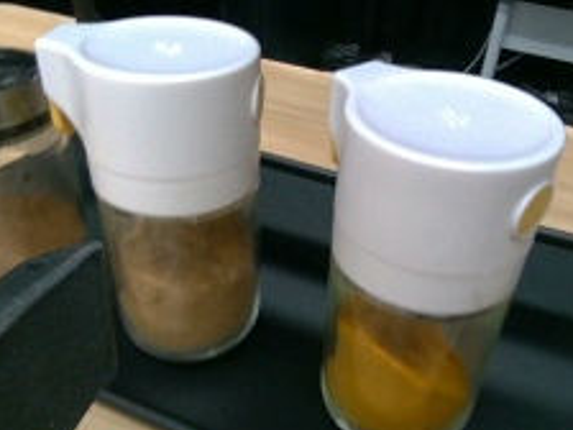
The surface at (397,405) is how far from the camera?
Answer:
About 6.9 inches.
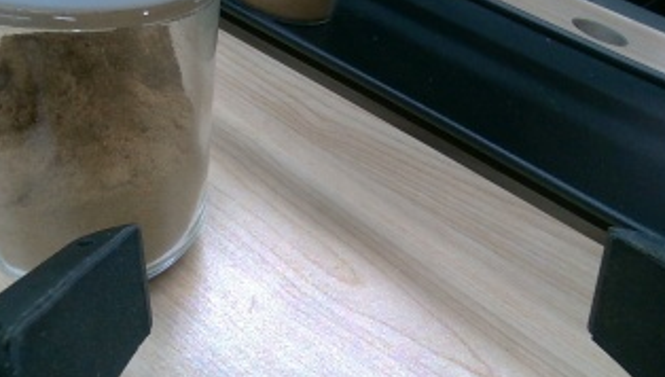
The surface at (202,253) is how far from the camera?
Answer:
About 5.0 inches.
